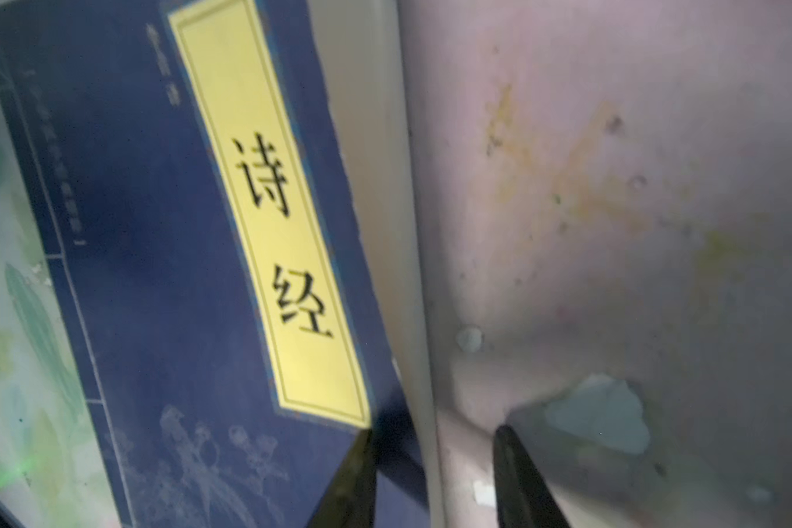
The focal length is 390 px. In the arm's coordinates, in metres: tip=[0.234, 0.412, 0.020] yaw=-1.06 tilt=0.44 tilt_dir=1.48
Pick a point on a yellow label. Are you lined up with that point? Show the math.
Yellow label: pixel (216, 24)
Where the gripper would land: (443, 433)
Error right in the picture ≈ -0.047 m
Error up in the picture ≈ 0.088 m
Picture right, in the arm's axes = (cos(yaw), sin(yaw)) = (cos(-1.06), sin(-1.06)) = (0.489, -0.872)
Picture up, in the arm's axes = (-sin(yaw), cos(yaw)) = (0.872, 0.489)
Move = error right * picture right + error up * picture up = -0.047 * (0.489, -0.872) + 0.088 * (0.872, 0.489) = (0.054, 0.084) m
Goal = tip + move = (0.234, 0.412) + (0.054, 0.084) = (0.288, 0.496) m
Length of the move = sqrt(0.054^2 + 0.084^2) = 0.100 m
Lined up (within 0.02 m)? 0.100 >= 0.02, so no
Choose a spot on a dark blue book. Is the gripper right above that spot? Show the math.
Dark blue book: pixel (158, 78)
Where the gripper would land: (443, 433)
Error right in the picture ≈ -0.069 m
Error up in the picture ≈ 0.079 m
Picture right, in the arm's axes = (cos(yaw), sin(yaw)) = (cos(-1.06), sin(-1.06)) = (0.489, -0.872)
Picture up, in the arm's axes = (-sin(yaw), cos(yaw)) = (0.872, 0.489)
Move = error right * picture right + error up * picture up = -0.069 * (0.489, -0.872) + 0.079 * (0.872, 0.489) = (0.035, 0.099) m
Goal = tip + move = (0.234, 0.412) + (0.035, 0.099) = (0.269, 0.511) m
Length of the move = sqrt(0.035^2 + 0.099^2) = 0.105 m
Lined up (within 0.02 m)? 0.105 >= 0.02, so no
